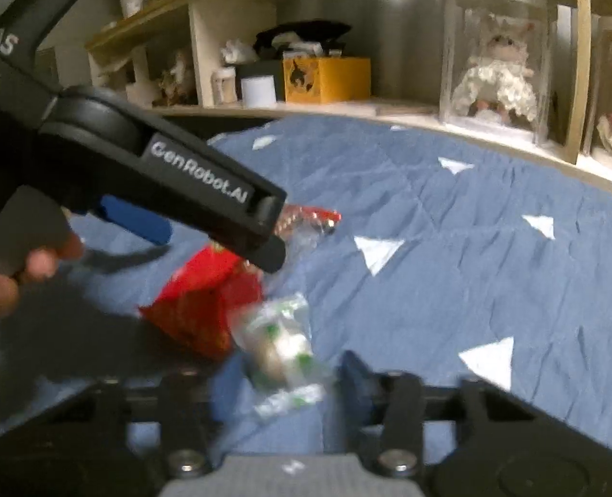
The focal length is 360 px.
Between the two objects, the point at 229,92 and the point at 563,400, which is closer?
the point at 563,400

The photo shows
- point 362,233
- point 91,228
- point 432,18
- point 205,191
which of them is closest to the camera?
point 205,191

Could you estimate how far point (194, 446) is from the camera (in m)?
0.058

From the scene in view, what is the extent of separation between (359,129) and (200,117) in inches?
19.49

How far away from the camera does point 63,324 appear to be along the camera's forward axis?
0.644ft

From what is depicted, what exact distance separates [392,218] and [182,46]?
111.4cm

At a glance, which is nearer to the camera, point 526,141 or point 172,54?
point 526,141

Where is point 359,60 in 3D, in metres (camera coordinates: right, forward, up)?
(0.112, 0.658, 0.388)

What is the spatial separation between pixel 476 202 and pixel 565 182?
145mm

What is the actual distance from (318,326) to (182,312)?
7.5cm

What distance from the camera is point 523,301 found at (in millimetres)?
195

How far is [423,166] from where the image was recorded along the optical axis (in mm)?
336

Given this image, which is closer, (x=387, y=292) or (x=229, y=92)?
(x=387, y=292)

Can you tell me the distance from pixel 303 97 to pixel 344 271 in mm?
504

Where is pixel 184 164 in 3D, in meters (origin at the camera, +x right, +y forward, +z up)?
(-0.034, 0.095, 0.024)

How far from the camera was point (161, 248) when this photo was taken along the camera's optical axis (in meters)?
0.257

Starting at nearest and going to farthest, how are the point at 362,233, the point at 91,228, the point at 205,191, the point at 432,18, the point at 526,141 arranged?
the point at 205,191, the point at 362,233, the point at 91,228, the point at 526,141, the point at 432,18

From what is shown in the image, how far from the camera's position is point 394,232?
255 mm

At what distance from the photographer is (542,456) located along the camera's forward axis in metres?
0.048

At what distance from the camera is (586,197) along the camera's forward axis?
0.288m

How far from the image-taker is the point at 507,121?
404mm

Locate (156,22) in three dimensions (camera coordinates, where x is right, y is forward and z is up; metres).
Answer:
(-0.396, 0.769, 0.627)
